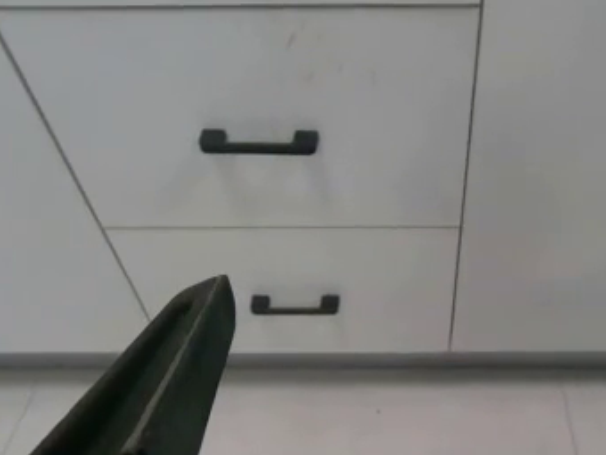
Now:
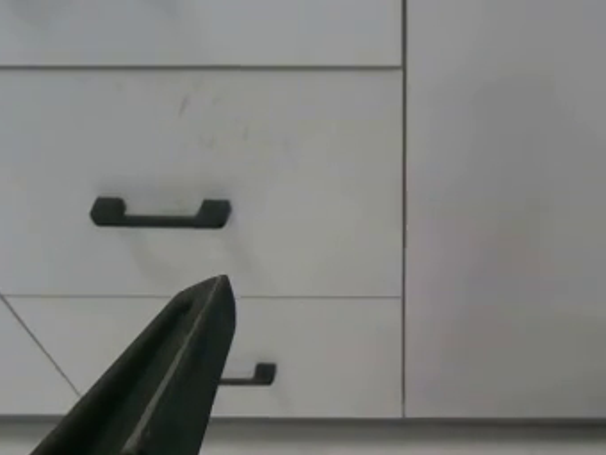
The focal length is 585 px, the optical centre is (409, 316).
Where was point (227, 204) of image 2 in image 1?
[316, 134]
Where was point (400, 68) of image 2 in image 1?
[477, 6]
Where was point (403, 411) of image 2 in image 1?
[449, 345]
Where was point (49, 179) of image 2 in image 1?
[163, 112]
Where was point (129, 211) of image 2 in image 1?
[230, 139]
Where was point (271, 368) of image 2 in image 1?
[335, 299]
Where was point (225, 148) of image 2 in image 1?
[320, 81]
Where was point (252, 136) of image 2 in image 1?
[344, 69]
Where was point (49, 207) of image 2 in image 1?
[158, 140]
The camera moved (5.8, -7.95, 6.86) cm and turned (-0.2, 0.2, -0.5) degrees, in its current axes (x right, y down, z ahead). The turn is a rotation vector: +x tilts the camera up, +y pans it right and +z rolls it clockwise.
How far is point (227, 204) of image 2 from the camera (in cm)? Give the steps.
Same point in image 1: (316, 134)
Lens distortion: small
Corrected for the turn = (316, 134) rotated by (0.2, -0.2, 0.5) degrees = (315, 131)
Disparity in x = 315 - 227 = 88 px
Pixels from centre = 315 - 409 = -94 px
Depth = (focal length * move right - pixels from centre * move ahead) / disparity = (585 * 5.8 - (-94) * 6.86) / 88 = (3393 - (-644.84)) / 88 = 4037.84 / 88 = 45.9 cm
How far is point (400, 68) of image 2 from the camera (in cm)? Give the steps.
Same point in image 1: (477, 6)
Lens distortion: small
Corrected for the turn = (477, 6) rotated by (0.2, -0.2, 0.5) degrees = (478, 4)
Disparity in x = 478 - 400 = 78 px
Pixels from centre = 478 - 409 = 69 px
Depth = (focal length * move right - pixels from centre * move ahead) / disparity = (585 * 5.8 - 69 * 6.86) / 78 = (3393 - 473.34) / 78 = 2919.66 / 78 = 37.4 cm
